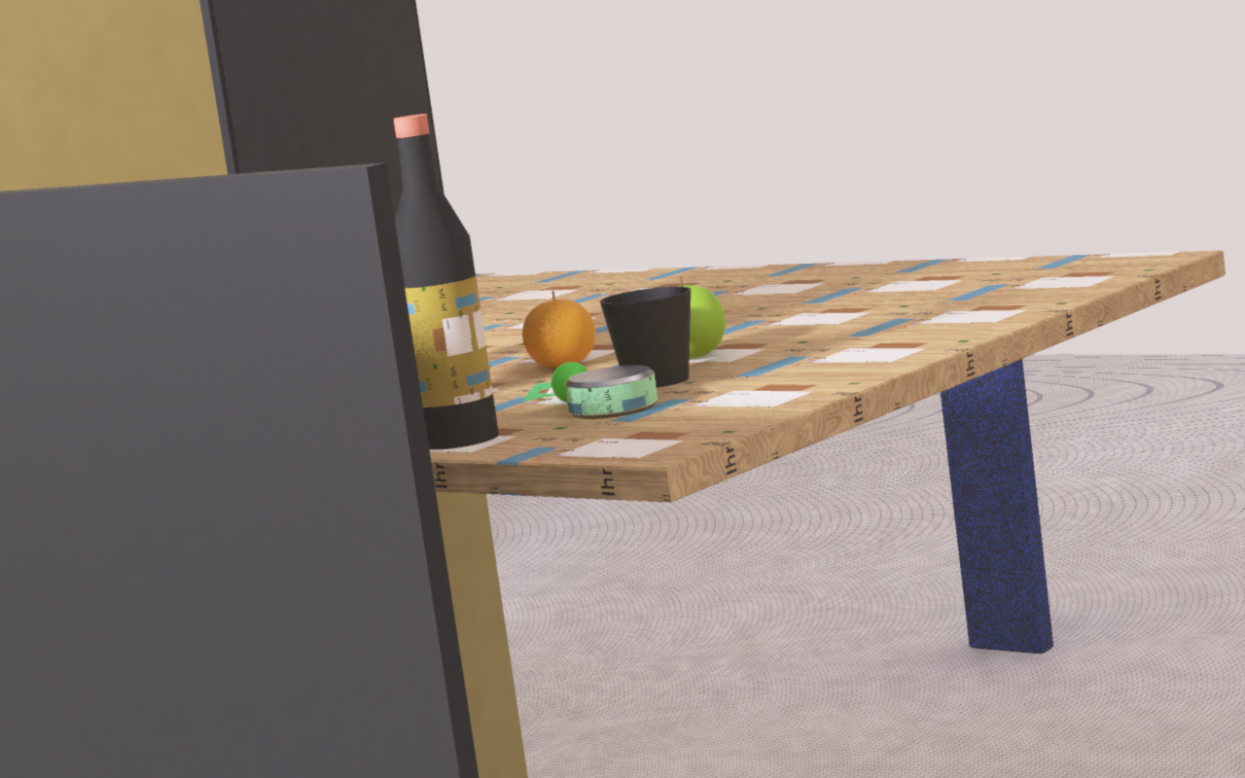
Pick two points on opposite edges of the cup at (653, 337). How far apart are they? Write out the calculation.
True span ≈ 7.7 cm
Edge pixels: (610, 337), (689, 337)
Apparent span = 689 - 610 = 79 px
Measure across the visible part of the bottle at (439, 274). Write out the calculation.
True span ≈ 30.2 cm
Edge pixels: (415, 115), (465, 445)
Apparent span = √((465 - 415)² + (445 - 115)²) = 334 px
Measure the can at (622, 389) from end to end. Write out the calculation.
True span ≈ 8.3 cm
Edge pixels: (567, 398), (655, 385)
Apparent span = √((655 - 567)² + (398 - 385)²) = 89 px
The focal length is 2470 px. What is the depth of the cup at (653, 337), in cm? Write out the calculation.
Distance = focal length × true span / apparent span = 2470 × 7.7 / 79 = 240.7 cm
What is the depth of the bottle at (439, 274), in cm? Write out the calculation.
Distance = focal length × true span / apparent span = 2470 × 30.2 / 334 = 223.3 cm
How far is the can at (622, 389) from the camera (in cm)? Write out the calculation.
Distance = focal length × true span / apparent span = 2470 × 8.3 / 89 = 230.3 cm
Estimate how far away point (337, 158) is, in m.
2.546
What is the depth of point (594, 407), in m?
2.294
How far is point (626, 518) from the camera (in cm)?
591.0
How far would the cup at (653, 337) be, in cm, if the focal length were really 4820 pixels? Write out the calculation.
Distance = focal length × true span / apparent span = 4820 × 7.7 / 79 = 469.8 cm
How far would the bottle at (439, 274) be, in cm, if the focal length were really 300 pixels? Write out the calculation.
Distance = focal length × true span / apparent span = 300 × 30.2 / 334 = 27.1 cm
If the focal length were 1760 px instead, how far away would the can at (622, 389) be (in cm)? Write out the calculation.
Distance = focal length × true span / apparent span = 1760 × 8.3 / 89 = 164.1 cm
